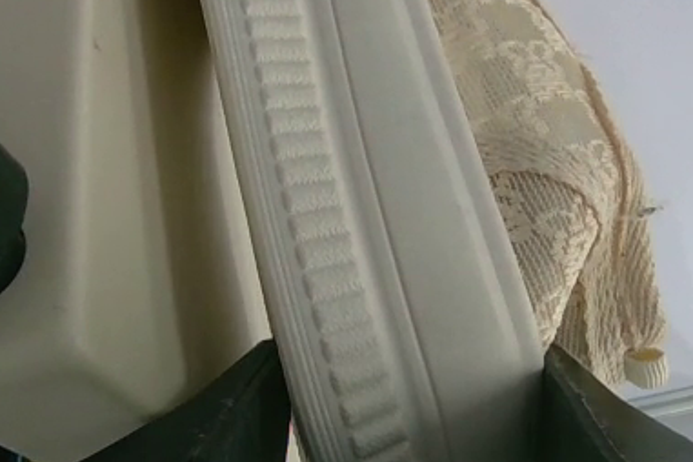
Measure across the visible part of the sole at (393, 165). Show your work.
True span: about 4.1 cm
Edges: (246, 203), (473, 145)
Span in the image = sqrt((473 - 246)^2 + (203 - 145)^2) = 234 px
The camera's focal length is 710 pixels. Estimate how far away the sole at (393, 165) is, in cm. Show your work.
Depth = focal length * true span / span in the image = 710 * 4.1 / 234 = 12.4 cm
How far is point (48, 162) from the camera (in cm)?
9.5
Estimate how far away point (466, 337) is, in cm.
11.8
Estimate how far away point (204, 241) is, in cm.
13.5
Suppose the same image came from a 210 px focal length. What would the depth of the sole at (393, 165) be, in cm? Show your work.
Depth = focal length * true span / span in the image = 210 * 4.1 / 234 = 3.7 cm
